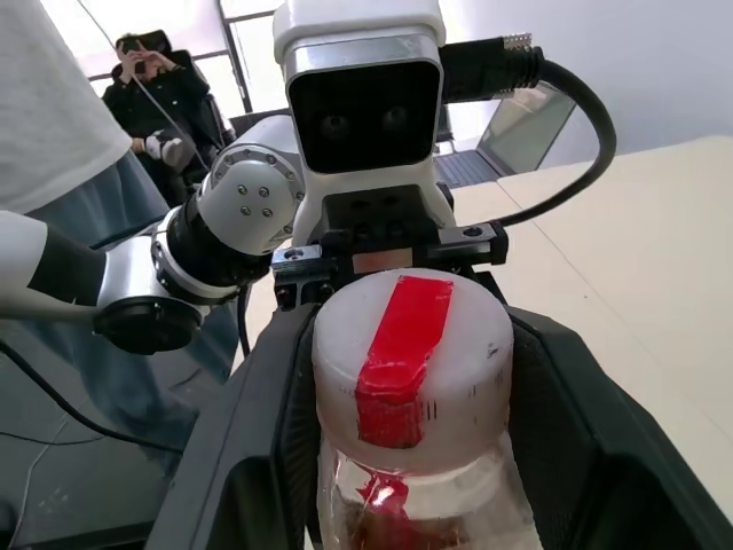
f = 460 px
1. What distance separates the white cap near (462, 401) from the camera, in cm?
about 7.2 cm
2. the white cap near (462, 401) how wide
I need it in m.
about 0.033 m
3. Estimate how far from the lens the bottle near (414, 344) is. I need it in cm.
about 7.6 cm
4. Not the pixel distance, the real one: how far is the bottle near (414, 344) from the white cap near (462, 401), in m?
about 0.012 m
